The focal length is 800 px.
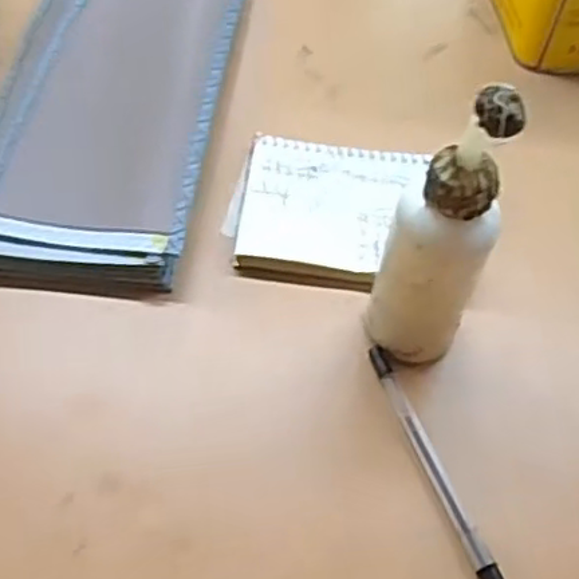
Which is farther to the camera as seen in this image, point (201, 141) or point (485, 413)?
point (201, 141)

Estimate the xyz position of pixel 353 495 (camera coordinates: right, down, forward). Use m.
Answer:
(0.029, 0.091, 0.364)

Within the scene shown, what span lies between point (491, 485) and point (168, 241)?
0.639 ft

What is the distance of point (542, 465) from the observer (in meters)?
0.380

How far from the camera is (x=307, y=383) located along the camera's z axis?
396 mm

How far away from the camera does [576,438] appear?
39.0 cm

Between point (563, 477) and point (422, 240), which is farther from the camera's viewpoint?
point (563, 477)

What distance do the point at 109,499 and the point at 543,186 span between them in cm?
31.3

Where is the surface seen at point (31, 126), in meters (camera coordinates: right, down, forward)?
(-0.146, -0.093, 0.453)

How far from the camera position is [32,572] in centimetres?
33.1

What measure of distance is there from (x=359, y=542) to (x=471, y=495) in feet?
0.182

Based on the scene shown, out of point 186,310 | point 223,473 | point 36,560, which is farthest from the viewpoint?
point 186,310

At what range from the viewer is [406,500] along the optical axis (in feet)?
1.187

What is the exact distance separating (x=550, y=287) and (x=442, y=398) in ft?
0.353

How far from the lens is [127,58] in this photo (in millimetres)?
508

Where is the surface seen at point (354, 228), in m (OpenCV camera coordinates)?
(0.036, -0.034, 0.439)

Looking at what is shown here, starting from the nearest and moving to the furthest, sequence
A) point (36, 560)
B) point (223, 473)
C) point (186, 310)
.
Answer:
point (36, 560) < point (223, 473) < point (186, 310)

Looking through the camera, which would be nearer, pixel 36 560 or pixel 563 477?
pixel 36 560

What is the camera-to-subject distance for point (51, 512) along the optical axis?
349 mm

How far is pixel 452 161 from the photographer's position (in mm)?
318

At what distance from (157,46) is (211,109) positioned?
0.288 ft

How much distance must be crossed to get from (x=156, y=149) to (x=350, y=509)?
9.15 inches

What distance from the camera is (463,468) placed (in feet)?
1.222
